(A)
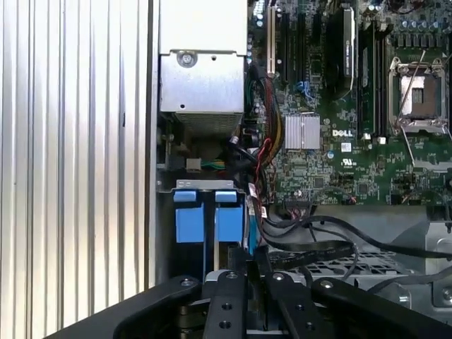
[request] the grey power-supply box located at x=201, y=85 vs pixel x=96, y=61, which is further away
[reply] Pixel x=96, y=61.
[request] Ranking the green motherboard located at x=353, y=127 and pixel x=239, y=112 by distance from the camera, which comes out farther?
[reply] The green motherboard located at x=353, y=127.
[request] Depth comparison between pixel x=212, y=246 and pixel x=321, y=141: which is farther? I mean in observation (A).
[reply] Pixel x=321, y=141.
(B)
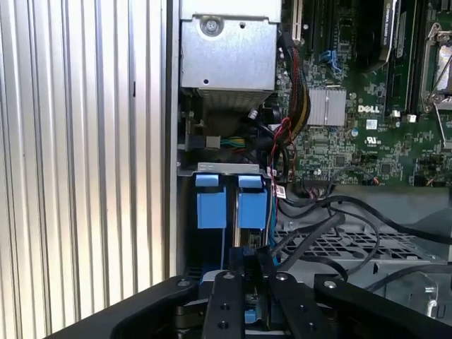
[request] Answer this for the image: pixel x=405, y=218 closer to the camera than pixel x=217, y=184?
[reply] No.
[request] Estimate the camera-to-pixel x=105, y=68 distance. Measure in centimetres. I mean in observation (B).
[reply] 33.3 cm.
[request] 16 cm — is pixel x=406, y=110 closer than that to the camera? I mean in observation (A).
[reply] No.
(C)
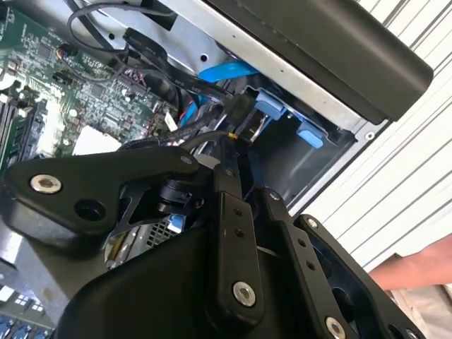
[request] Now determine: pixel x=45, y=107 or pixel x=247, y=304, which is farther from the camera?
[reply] Pixel x=45, y=107.
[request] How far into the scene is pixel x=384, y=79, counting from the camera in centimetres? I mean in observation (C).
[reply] 13.8 cm.
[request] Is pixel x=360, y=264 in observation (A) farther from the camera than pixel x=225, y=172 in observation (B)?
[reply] Yes.
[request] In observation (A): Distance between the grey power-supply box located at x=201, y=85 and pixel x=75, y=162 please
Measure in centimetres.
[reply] 23.4 cm.
